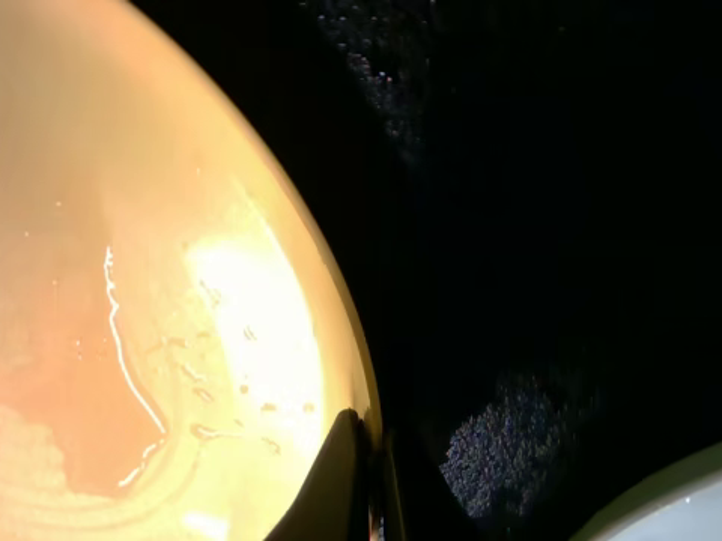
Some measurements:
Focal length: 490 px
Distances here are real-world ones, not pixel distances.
- Length of the straight line joining pixel [131, 30] and pixel [549, 465]? No need to be exact.
- 5 inches
- Depth of pixel [179, 83] from the viewer? No need to be exact.
- 3 inches
- Which one is farther, camera-wise: pixel [549, 465] or pixel [558, 30]?
- pixel [549, 465]
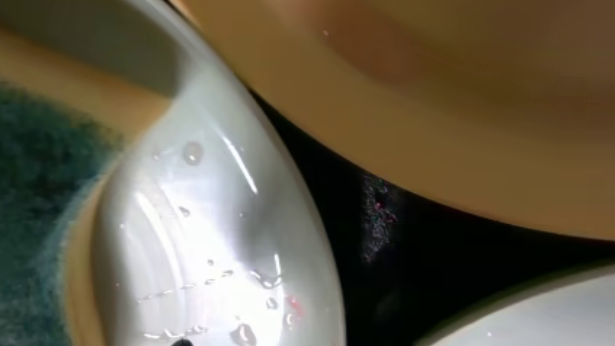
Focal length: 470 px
- Length of the straight line joining pixel [413, 13] and pixel [288, 105]? No need to be exact.
- 1 inch
- Depth of pixel [377, 89] from the viewer? No need to be exact.
- 4 inches
- Which one is farther, camera-wise: pixel [288, 105] or pixel [106, 339]?
- pixel [106, 339]
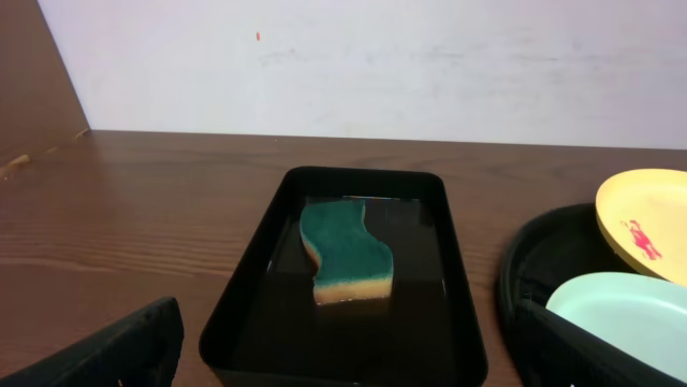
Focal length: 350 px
- Length of the straight line joining pixel [161, 28] and pixel [520, 170]? No need to be exact.
- 24 inches
- Depth of pixel [243, 346] from the viewer? No need to be exact.
- 11 inches
- Which one is farther, camera-wise: pixel [470, 234] or pixel [203, 201]?
- pixel [203, 201]
